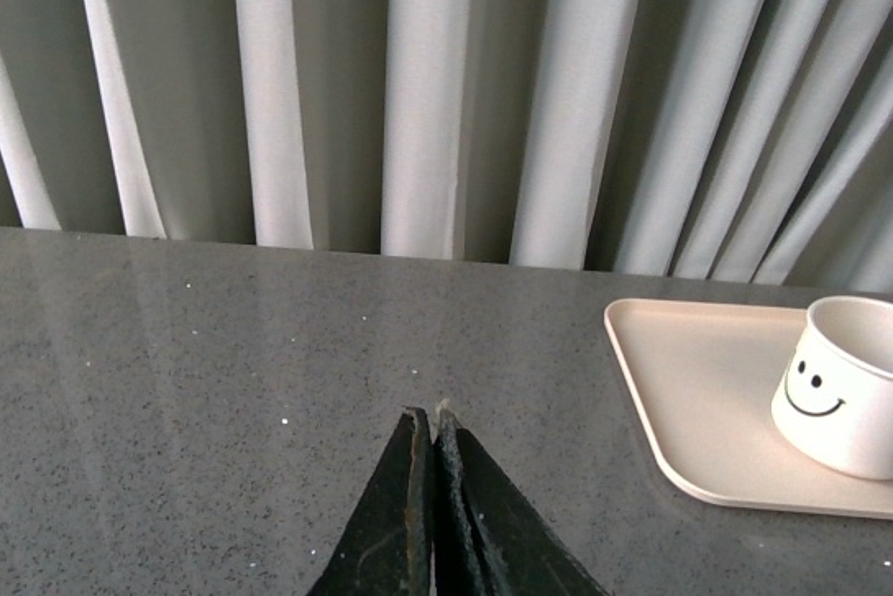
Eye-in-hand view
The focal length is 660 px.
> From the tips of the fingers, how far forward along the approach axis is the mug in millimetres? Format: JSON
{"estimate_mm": 236}
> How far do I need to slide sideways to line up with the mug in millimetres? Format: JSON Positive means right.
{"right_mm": 280}
